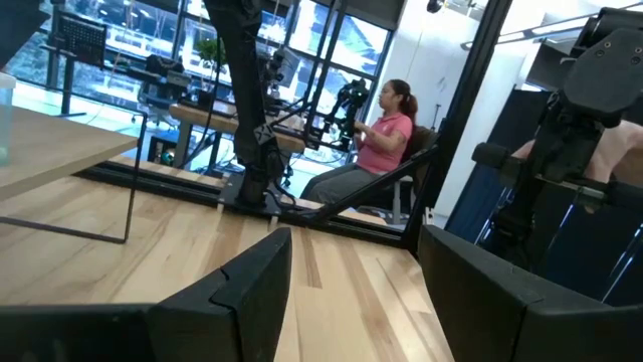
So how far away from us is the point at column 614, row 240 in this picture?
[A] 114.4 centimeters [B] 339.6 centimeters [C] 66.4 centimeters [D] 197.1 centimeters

[D]

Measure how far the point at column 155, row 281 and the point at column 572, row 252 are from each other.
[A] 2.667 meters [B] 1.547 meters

[A]

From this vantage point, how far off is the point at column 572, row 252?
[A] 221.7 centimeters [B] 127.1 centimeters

[A]

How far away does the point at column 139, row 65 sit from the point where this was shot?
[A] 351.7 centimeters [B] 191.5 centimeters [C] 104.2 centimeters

[A]

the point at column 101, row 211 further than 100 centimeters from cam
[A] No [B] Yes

[A]

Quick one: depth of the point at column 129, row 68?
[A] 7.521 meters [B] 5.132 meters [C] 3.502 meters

[C]

